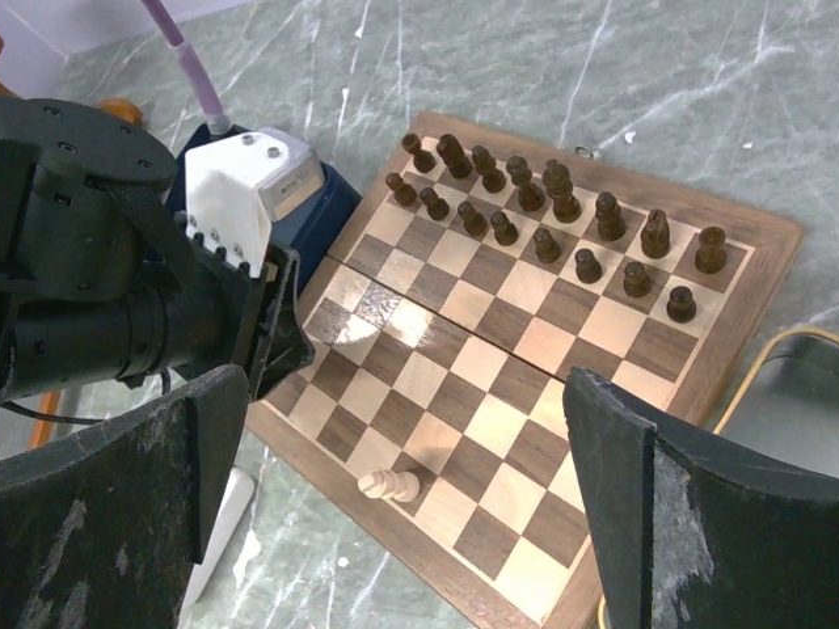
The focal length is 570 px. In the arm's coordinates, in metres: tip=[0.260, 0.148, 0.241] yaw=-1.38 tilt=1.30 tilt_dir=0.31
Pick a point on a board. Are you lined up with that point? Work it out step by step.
Board: pixel (451, 326)
Going straight down, the gripper lands at: (560, 475)
Offset right in the image ≈ -0.063 m
Offset up in the image ≈ 0.100 m
Image right, in the arm's axes = (cos(yaw), sin(yaw)) = (cos(-1.38), sin(-1.38)) = (0.190, -0.982)
Image up, in the arm's axes = (-sin(yaw), cos(yaw)) = (0.982, 0.190)
Move = offset right · image right + offset up · image up = -0.063 · (0.190, -0.982) + 0.100 · (0.982, 0.190) = (0.086, 0.081) m
Target = tip + move = (0.260, 0.148) + (0.086, 0.081) = (0.346, 0.229) m
Distance to move = √(0.086² + 0.081²) = 0.118 m
Lined up (within 0.02 m)? 0.118 ≥ 0.02, so no
